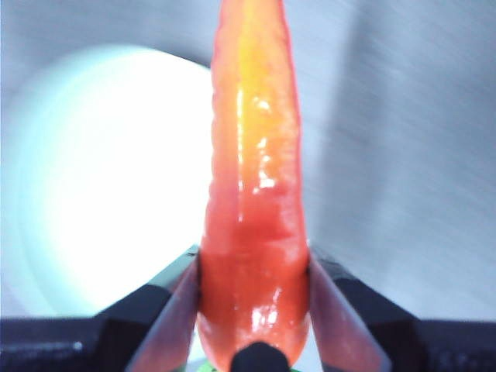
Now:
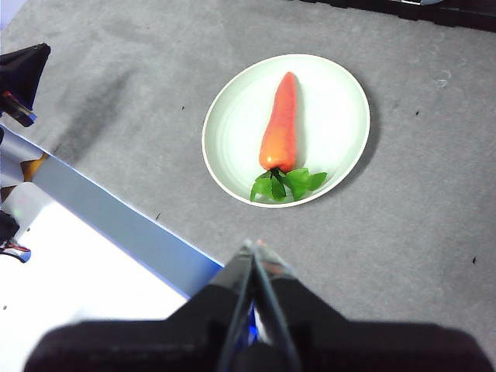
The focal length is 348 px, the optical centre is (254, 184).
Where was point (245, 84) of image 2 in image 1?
[60, 114]
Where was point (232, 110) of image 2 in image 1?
[49, 166]
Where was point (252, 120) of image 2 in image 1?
[90, 177]
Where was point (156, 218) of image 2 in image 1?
out of view
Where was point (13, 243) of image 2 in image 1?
out of view
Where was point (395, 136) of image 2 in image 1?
[331, 179]
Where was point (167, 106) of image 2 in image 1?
out of view
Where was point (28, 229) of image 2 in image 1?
out of view
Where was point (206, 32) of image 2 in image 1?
out of view
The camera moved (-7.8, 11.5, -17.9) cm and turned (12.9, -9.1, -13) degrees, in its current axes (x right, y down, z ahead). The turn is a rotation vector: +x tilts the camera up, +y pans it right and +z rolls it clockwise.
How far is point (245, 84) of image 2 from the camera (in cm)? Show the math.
Match in image 1: (60, 114)
Lens distortion: small
Corrected for the turn = (60, 114) rotated by (-12.9, 9.1, 13) degrees = (141, 163)
Disparity in x = 141 - 245 = -104 px
Pixels from centre = 141 - 254 = -113 px
Depth = (focal length · move right - pixels from centre · move ahead) / disparity = (348 · (-7.8) - (-113) · (-17.9)) / (-104) = (-2714.4 - 2022.7) / (-104) = -4737.1 / (-104) = 45.5 cm
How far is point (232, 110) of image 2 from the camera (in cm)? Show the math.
Match in image 1: (49, 166)
Lens distortion: small
Corrected for the turn = (49, 166) rotated by (-12.9, 9.1, 13) degrees = (117, 206)
Disparity in x = 117 - 232 = -115 px
Pixels from centre = 117 - 254 = -137 px
Depth = (focal length · move right - pixels from centre · move ahead) / disparity = (348 · (-7.8) - (-137) · (-17.9)) / (-115) = (-2714.4 - 2452.3) / (-115) = -5166.7 / (-115) = 44.9 cm
